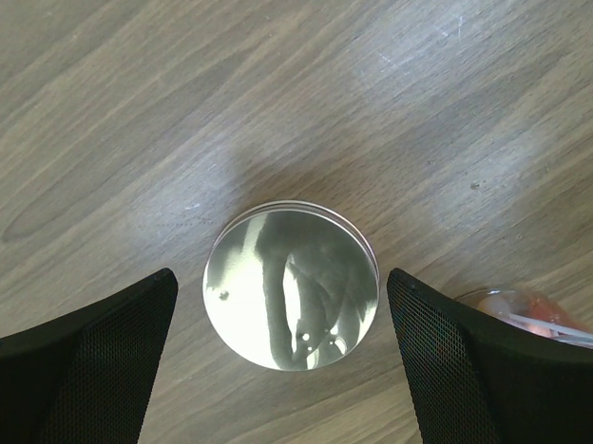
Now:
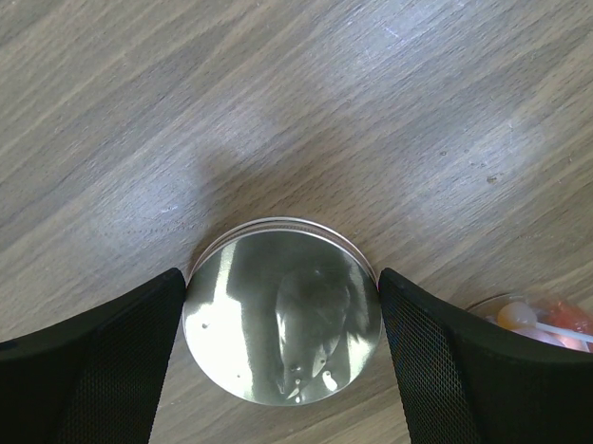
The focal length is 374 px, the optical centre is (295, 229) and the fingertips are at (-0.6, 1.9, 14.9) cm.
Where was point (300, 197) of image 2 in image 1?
[305, 198]
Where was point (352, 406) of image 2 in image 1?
[350, 388]
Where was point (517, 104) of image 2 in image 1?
[497, 120]
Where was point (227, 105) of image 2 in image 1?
[243, 119]
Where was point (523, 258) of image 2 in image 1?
[505, 258]
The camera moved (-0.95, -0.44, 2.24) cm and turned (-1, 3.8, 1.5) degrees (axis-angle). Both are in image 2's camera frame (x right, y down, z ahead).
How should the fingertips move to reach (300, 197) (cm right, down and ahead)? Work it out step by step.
Match in image 1: (305, 198)
Lens distortion: small
With the camera's turn undone = (305, 198) rotated by (1, -3.8, -1.5) degrees = (279, 191)
Shift in x = 279 - 300 = -21 px
Pixels from centre = 279 - 295 = -16 px
Depth = (focal length * move right - pixels from centre * move ahead) / shift = (374 * (-0.95) - (-16) * 2.24) / (-21) = (-355.3 - (-35.84)) / (-21) = -319.46 / (-21) = 15.2 cm
Right of the camera = (x - centre x) * depth / focal length = (300 - 295) * 15.2 / 374 = 0.2 cm
Down from the camera = (y - centre y) * depth / focal length = (197 - 229) * 15.2 / 374 = -1.3 cm
From the fingertips = (right, down, depth) - fingertips = (0.2, -1.3, 15.2) - (-0.6, 1.9, 14.9) = (0.8, -3.2, 0.3) cm
Between the fingers? no
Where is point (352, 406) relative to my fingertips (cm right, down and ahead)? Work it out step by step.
Match in image 1: (350, 388)
Lens distortion: small
With the camera's turn undone = (350, 388) rotated by (1, -3.8, -1.5) degrees = (329, 378)
Shift in y = 378 - 406 = -28 px
Pixels from centre = 378 - 229 = 149 px
Depth = (focal length * move down - pixels from centre * move ahead) / shift = (374 * (-0.44) - 149 * 2.24) / (-28) = (-164.56 - 333.76) / (-28) = -498.32 / (-28) = 17.8 cm
Right of the camera = (x - centre x) * depth / focal length = (352 - 295) * 17.8 / 374 = 2.7 cm
Down from the camera = (y - centre y) * depth / focal length = (406 - 229) * 17.8 / 374 = 8.4 cm
From the fingertips = (right, down, depth) - fingertips = (2.7, 8.4, 17.8) - (-0.6, 1.9, 14.9) = (3.3, 6.5, 2.9) cm
Between the fingers? no
